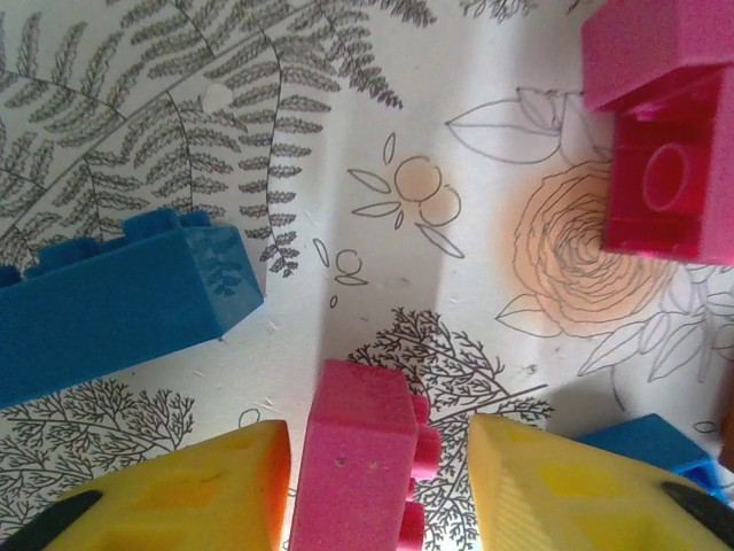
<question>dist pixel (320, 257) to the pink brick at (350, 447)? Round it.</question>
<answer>0.04m</answer>
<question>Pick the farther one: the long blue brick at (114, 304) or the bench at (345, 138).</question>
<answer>the bench</answer>
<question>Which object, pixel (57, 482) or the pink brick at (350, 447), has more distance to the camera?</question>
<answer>pixel (57, 482)</answer>
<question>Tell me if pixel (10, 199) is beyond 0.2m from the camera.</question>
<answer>no</answer>
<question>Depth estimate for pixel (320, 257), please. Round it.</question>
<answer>0.10m</answer>
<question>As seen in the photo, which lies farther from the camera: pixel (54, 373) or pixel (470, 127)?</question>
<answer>pixel (470, 127)</answer>
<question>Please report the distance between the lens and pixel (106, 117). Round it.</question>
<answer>0.10m</answer>
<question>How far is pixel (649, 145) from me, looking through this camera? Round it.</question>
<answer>0.09m</answer>
